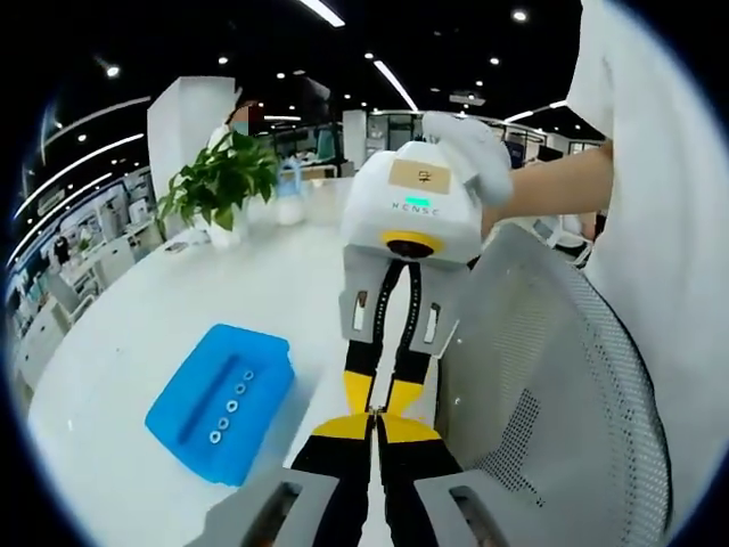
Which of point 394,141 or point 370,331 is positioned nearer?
point 370,331

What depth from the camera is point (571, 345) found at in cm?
14.7

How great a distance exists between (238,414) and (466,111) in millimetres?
6101

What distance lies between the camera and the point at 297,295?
1.316 ft

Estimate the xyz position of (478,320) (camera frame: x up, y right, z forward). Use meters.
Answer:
(-0.029, 0.123, 0.272)

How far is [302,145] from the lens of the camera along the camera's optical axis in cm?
427.0

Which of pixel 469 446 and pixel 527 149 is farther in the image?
pixel 527 149

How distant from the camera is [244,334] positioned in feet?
0.838

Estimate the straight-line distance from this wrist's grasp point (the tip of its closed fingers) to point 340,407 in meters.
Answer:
0.139

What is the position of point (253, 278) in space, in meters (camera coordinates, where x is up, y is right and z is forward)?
(0.038, -0.259, 0.454)

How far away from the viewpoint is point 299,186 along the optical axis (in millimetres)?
651

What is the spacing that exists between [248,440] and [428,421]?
6.97 inches

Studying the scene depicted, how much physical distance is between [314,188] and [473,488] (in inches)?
26.93

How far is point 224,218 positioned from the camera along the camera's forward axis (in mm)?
513

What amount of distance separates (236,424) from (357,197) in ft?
0.839

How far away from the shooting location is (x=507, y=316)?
0.235 metres

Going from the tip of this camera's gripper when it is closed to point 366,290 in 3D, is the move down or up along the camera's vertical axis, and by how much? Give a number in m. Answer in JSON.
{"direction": "up", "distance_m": 0.063}

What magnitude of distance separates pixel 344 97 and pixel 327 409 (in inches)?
228.77

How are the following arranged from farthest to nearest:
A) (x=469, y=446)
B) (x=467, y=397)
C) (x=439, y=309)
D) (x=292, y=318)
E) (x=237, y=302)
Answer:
1. (x=237, y=302)
2. (x=292, y=318)
3. (x=467, y=397)
4. (x=469, y=446)
5. (x=439, y=309)

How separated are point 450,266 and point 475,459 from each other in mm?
184

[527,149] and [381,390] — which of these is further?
[527,149]

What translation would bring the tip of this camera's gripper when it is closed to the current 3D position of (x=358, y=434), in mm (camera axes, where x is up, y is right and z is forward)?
(3, -11, -31)

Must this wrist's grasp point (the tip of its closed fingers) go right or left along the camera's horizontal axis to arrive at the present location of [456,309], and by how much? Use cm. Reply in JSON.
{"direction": "right", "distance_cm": 4.9}

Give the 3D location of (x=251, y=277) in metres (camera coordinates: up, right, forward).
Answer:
(0.041, -0.267, 0.457)

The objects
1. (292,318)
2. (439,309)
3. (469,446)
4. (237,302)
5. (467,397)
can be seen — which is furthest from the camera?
(237,302)

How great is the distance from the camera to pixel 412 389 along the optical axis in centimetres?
15.8

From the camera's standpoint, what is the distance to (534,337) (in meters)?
0.191
